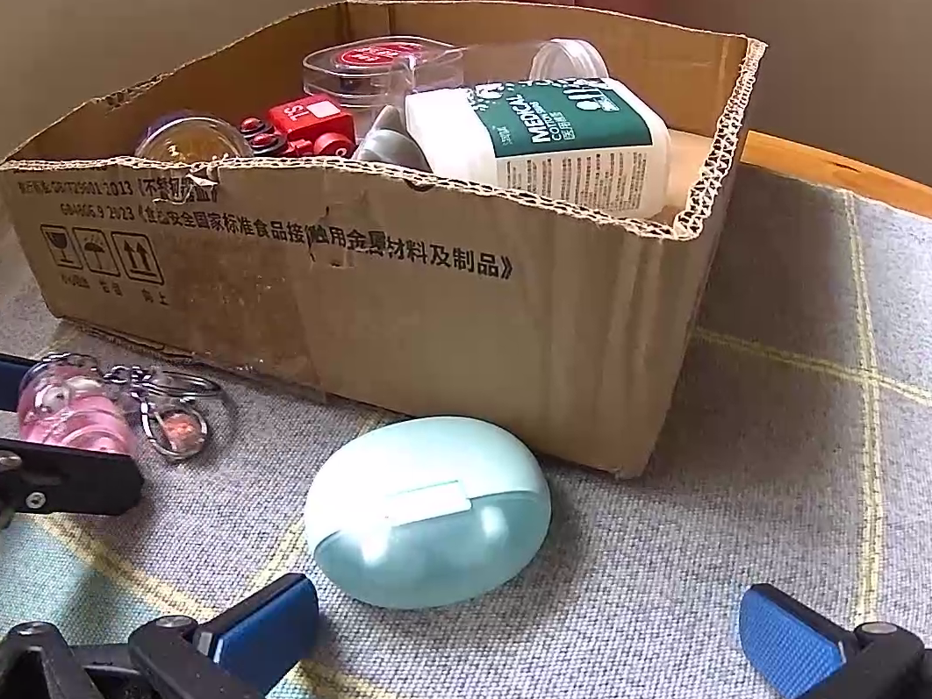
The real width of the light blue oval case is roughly 6 cm.
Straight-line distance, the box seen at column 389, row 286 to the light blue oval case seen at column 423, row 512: 5 cm.
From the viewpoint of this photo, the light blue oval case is 14 cm away.
